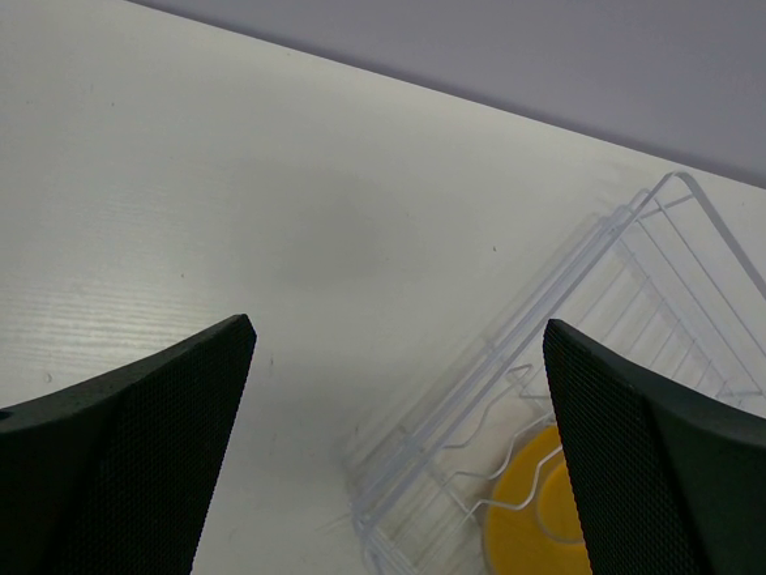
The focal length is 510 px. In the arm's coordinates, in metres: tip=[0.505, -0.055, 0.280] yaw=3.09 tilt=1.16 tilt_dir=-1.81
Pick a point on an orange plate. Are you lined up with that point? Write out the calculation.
Orange plate: at (529, 510)
Where the gripper would land if lowered straight down: (270, 362)
Error right in the image: about 0.184 m
Error up in the image: about -0.104 m
Image right, in the arm's axes = (cos(yaw), sin(yaw)) = (cos(3.09), sin(3.09)) = (-0.999, 0.052)
Image up, in the arm's axes = (-sin(yaw), cos(yaw)) = (-0.052, -0.999)
Move = error right * image right + error up * image up = 0.184 * (-0.999, 0.052) + (-0.104) * (-0.052, -0.999) = (-0.178, 0.113) m
Target = tip + move = (0.505, -0.055) + (-0.178, 0.113) = (0.327, 0.058) m
Length of the move = sqrt((-0.178)^2 + 0.113^2) = 0.211 m
Lined up (within 0.02 m)? 0.211 >= 0.02, so no
